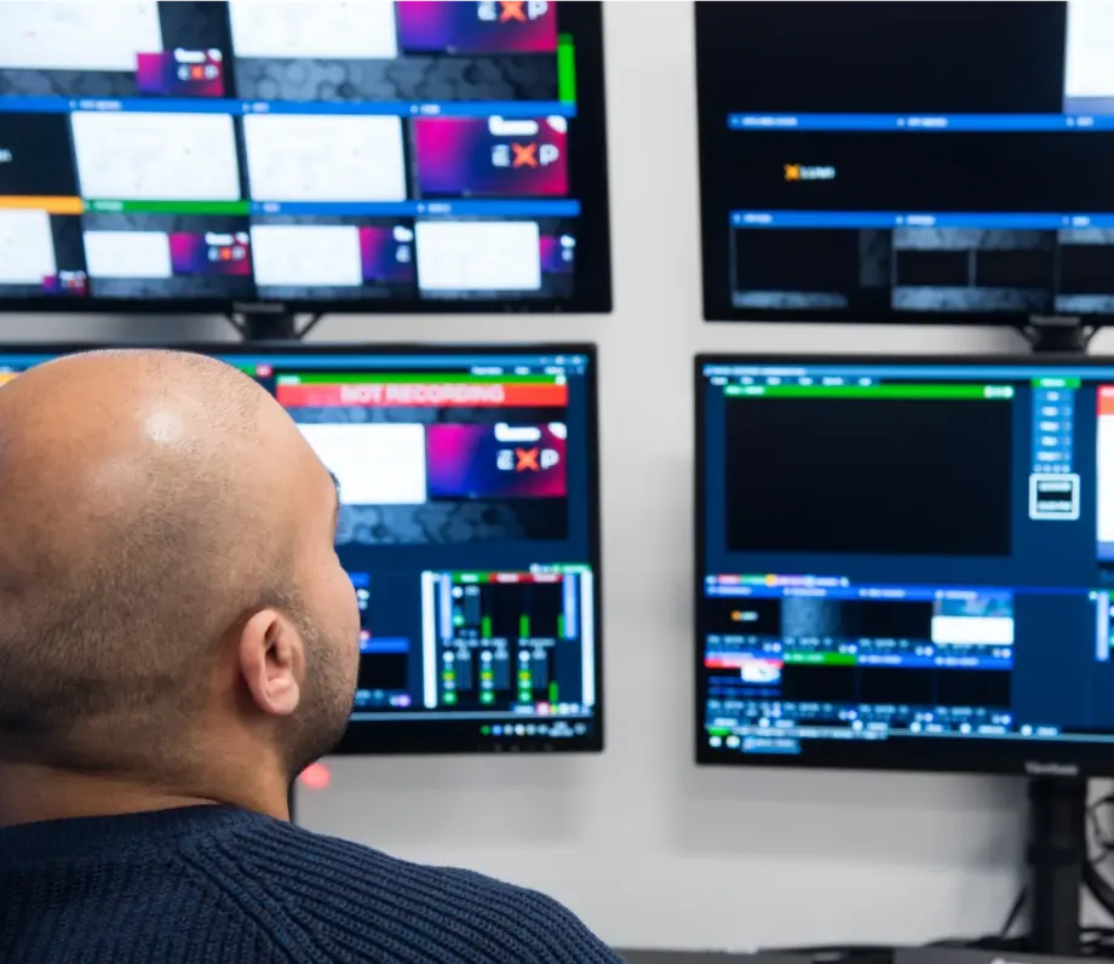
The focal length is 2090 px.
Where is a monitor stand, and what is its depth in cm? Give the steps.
Pixel: (1056, 861)
Opposite edges: (1054, 764), (1054, 953)
Size in the image = 953 - 764 = 189 px
Actual size ≈ 15.0 cm
Depth = focal length × actual size / size in the image = 2090 × 15.0 / 189 = 165.9 cm
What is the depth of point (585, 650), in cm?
164.8
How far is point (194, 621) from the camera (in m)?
1.147
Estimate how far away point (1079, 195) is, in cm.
152.2
